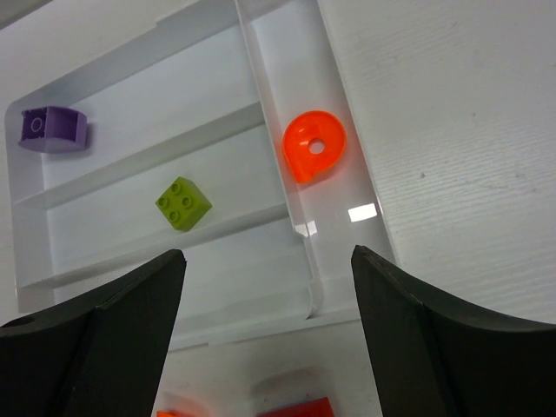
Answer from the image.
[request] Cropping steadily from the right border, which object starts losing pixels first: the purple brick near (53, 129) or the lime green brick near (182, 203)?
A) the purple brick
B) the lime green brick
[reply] B) the lime green brick
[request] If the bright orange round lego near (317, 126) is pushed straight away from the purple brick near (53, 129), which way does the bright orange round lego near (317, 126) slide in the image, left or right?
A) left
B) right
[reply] B) right
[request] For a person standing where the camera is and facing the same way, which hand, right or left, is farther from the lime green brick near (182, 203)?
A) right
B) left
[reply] A) right
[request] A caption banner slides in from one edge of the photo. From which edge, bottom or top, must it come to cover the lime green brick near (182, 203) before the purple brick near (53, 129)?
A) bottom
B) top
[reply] A) bottom
